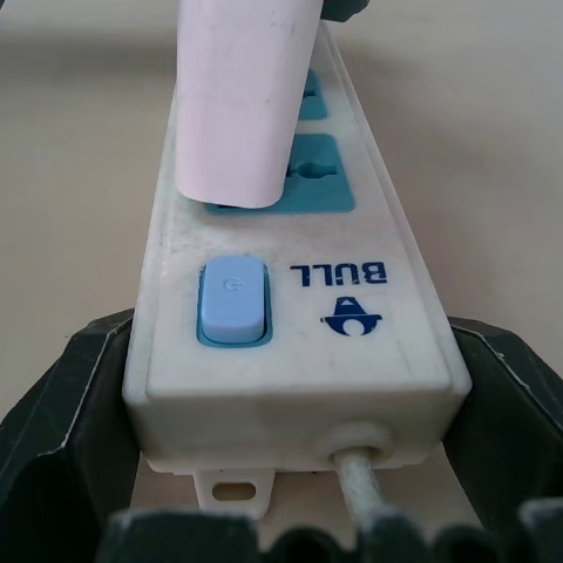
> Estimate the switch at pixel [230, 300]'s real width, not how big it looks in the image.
1.1cm.
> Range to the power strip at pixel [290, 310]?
7.9cm.
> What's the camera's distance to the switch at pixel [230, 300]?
7.6cm.
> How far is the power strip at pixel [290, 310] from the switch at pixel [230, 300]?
1.1cm.
